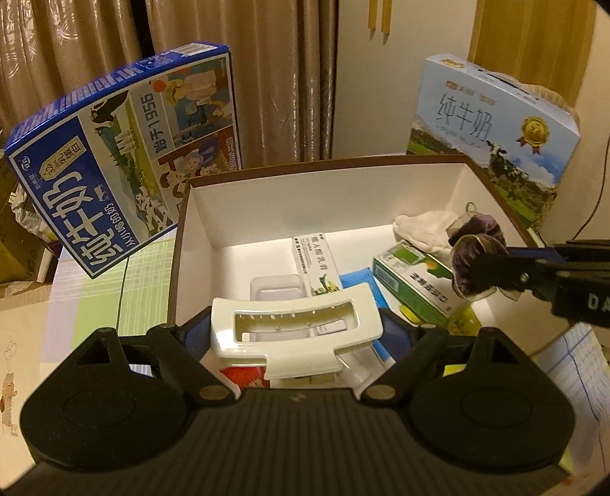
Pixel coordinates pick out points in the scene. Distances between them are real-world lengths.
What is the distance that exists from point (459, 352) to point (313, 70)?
4.018 feet

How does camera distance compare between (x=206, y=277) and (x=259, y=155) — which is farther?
(x=259, y=155)

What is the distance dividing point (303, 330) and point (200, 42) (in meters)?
0.363

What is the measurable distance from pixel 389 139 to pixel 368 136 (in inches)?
6.17

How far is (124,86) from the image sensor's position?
216mm

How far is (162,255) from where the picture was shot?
355 mm

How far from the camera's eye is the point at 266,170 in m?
0.286

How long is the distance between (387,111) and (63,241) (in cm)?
87.7

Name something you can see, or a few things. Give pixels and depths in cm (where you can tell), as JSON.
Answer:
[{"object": "open box", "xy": [463, 179], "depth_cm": 32.3}, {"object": "green carton", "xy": [415, 284], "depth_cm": 27.7}, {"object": "tube box", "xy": [316, 265], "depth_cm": 31.3}, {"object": "clear plastic tray", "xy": [276, 288]}]

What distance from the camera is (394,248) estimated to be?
32.0 cm

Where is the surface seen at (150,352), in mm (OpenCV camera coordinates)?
(-50, 37, 82)

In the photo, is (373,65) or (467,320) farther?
(373,65)

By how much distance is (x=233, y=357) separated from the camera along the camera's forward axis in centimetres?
12.2

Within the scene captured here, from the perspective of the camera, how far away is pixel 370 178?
1.024ft

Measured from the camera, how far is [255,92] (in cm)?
120.4

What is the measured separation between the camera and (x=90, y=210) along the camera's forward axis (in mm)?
269

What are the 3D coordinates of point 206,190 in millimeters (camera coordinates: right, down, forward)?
(-97, -55, 288)

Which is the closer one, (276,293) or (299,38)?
(276,293)
